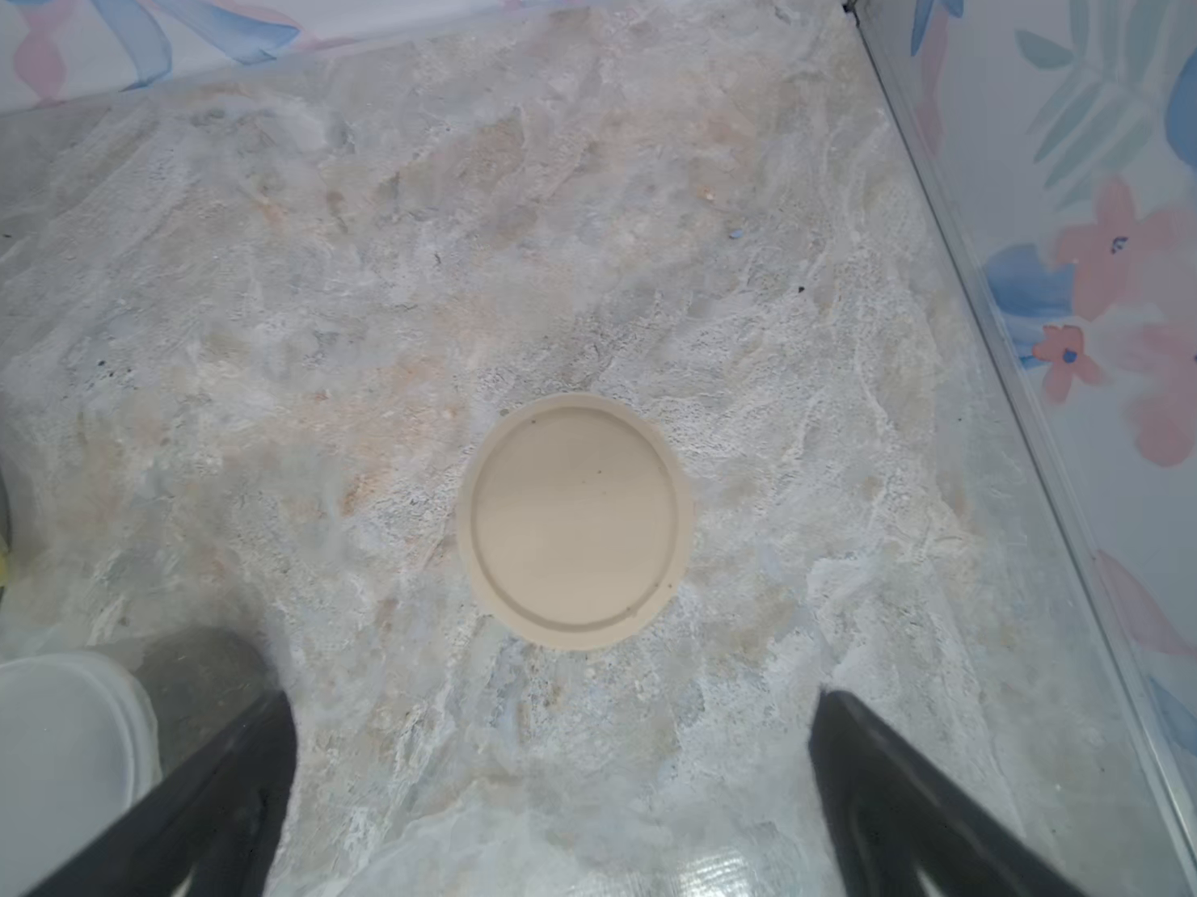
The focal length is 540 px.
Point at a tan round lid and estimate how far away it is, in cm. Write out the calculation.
Position in the image: (575, 494)
Edges: (502, 620), (648, 425)
Apparent span = √((648 − 502)² + (620 − 425)²) = 244 px
Physical span ≈ 7.8 cm
Depth = focal length × physical span ÷ apparent span = 540 × 7.8 ÷ 244 = 17.3 cm
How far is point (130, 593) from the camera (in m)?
0.300
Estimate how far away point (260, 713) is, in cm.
8.7
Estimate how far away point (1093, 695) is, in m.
0.285
